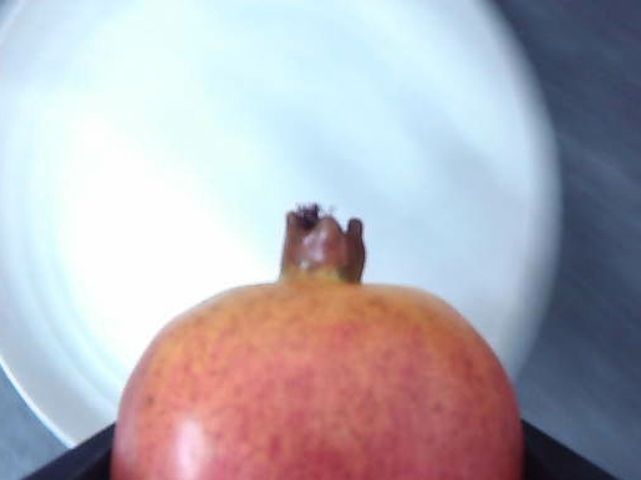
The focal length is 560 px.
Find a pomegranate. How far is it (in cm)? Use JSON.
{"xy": [319, 444], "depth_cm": 7.4}
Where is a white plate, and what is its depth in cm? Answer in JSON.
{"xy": [142, 139], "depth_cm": 21.1}
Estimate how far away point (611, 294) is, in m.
0.184
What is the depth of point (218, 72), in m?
0.204
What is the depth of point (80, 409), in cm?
22.5
